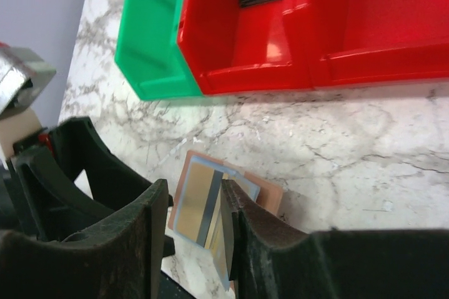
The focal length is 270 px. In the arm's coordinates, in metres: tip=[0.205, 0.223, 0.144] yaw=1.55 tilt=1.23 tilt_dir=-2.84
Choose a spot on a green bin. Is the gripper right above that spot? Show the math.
Green bin: pixel (151, 63)
Spot straight below the gripper: (296, 194)
Gap right in the picture ≈ -0.174 m
Gap up in the picture ≈ 0.186 m
Picture right, in the arm's axes = (cos(yaw), sin(yaw)) = (cos(1.55), sin(1.55)) = (0.021, 1.000)
Picture up, in the arm's axes = (-sin(yaw), cos(yaw)) = (-1.000, 0.021)
Move = gap right × picture right + gap up × picture up = -0.174 × (0.021, 1.000) + 0.186 × (-1.000, 0.021) = (-0.190, -0.170) m
Target = tip + move = (0.205, 0.223) + (-0.190, -0.170) = (0.015, 0.053) m
Length of the move = √((-0.190)² + (-0.170)²) = 0.255 m
Lined up (within 0.02 m)? 0.255 ≥ 0.02, so no
